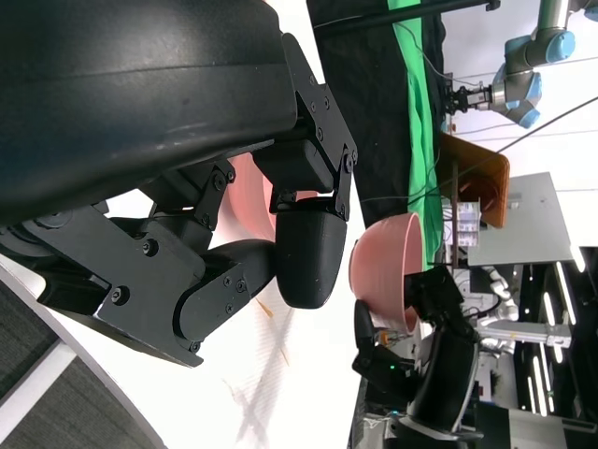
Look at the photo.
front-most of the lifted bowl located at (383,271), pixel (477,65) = lifted bowl located at (383,271)
